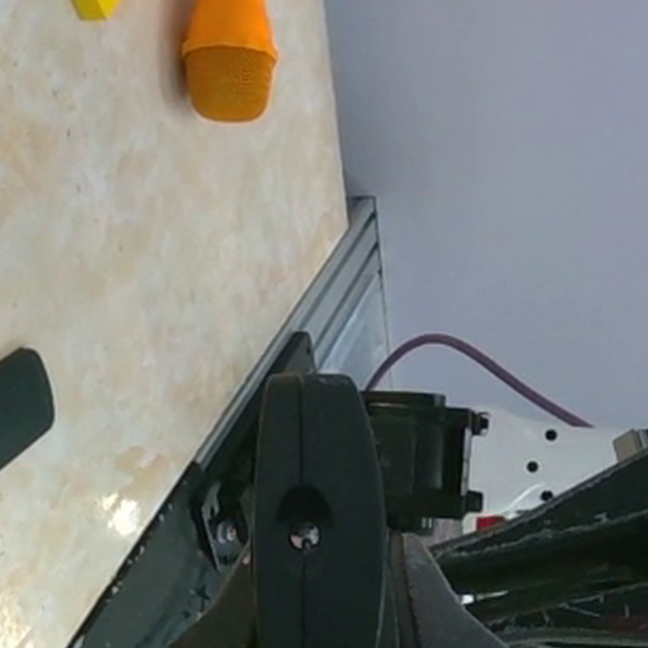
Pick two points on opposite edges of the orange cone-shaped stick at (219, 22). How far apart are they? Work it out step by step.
Physical size ≈ 3.9 cm
Edges: (192, 22), (268, 22)
Size in the image = 268 − 192 = 76 px
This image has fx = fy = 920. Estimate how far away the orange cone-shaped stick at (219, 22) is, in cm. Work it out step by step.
Distance = focal length × physical size ÷ size in the image = 920 × 3.9 ÷ 76 = 47.2 cm
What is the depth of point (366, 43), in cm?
74.6
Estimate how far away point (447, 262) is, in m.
0.849
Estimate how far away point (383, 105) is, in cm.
77.4
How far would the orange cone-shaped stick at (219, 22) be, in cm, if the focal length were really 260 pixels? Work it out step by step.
Distance = focal length × physical size ÷ size in the image = 260 × 3.9 ÷ 76 = 13.3 cm
